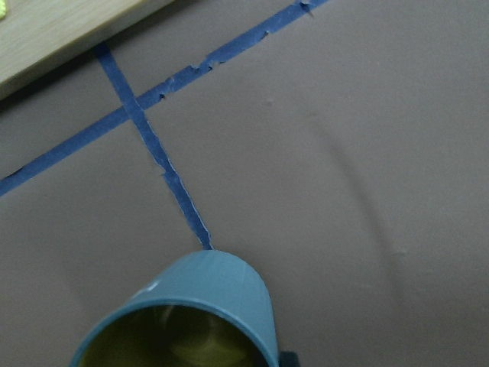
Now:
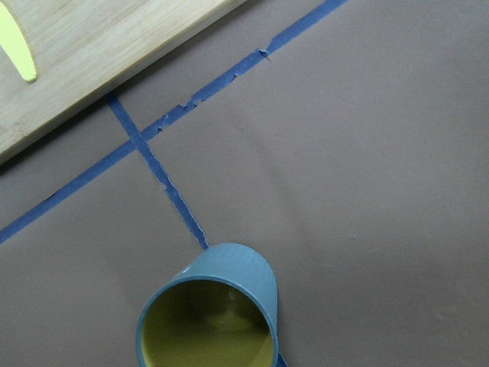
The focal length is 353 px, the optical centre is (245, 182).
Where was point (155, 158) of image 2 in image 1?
[153, 133]
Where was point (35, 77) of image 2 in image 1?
[4, 14]
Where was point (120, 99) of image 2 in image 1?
[113, 53]
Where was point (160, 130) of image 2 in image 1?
[162, 97]
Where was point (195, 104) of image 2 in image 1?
[211, 66]
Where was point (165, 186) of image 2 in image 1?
[163, 170]
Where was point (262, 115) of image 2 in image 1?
[297, 87]
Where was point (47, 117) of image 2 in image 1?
[16, 67]
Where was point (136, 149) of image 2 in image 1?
[129, 119]
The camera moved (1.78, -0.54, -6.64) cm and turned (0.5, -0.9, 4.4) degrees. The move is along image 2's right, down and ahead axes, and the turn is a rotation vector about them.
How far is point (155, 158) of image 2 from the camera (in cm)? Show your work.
In image 1: (153, 133)
Lens distortion: small
With the camera's turn undone = (153, 133) rotated by (-0.5, 0.9, -4.4) degrees = (156, 143)
Disparity in y = 143 − 158 = -15 px
Pixels from centre = 143 − 182 = -39 px
Depth = (focal length × move down − pixels from centre × move ahead) / disparity = (353 × (-0.54) − (-39) × (-6.64)) / (-15) = (-190.62 − 258.96) / (-15) = -449.58 / (-15) = 30.0 cm
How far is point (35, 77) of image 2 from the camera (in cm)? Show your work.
In image 1: (4, 14)
Lens distortion: small
With the camera's turn undone = (4, 14) rotated by (-0.5, 0.9, -4.4) degrees = (1, 38)
Disparity in y = 38 − 77 = -39 px
Pixels from centre = 38 − 182 = -144 px
Depth = (focal length × move down − pixels from centre × move ahead) / disparity = (353 × (-0.54) − (-144) × (-6.64)) / (-39) = (-190.62 − 956.16) / (-39) = -1146.78 / (-39) = 29.4 cm
